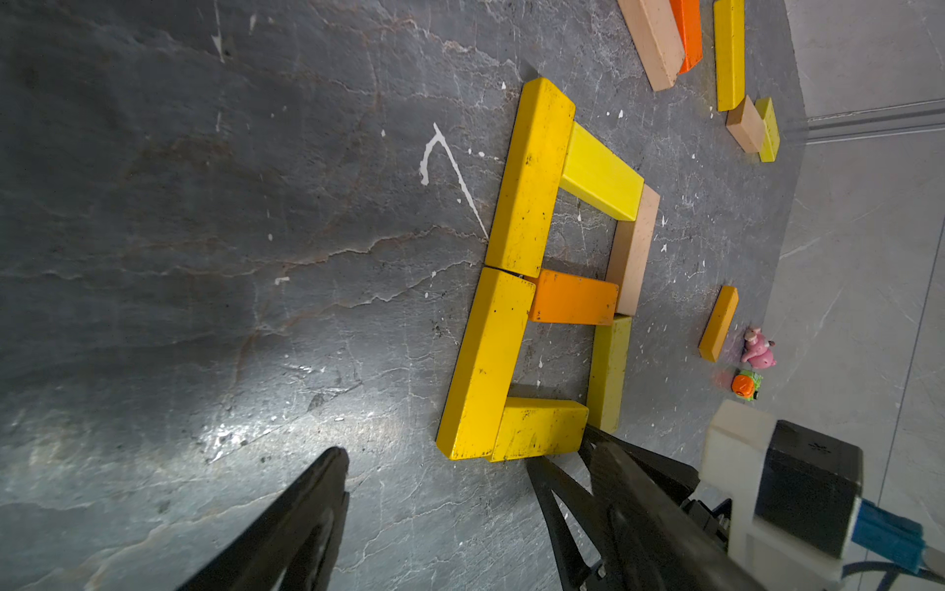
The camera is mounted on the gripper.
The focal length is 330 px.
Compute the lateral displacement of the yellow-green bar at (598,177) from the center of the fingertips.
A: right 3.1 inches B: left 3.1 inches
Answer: A
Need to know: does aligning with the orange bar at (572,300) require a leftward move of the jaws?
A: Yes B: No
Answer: B
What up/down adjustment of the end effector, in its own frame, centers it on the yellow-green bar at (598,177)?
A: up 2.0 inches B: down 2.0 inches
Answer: A
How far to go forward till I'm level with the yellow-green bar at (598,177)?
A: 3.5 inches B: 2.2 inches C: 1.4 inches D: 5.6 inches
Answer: D
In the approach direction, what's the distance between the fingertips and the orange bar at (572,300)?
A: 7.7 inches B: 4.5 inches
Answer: B
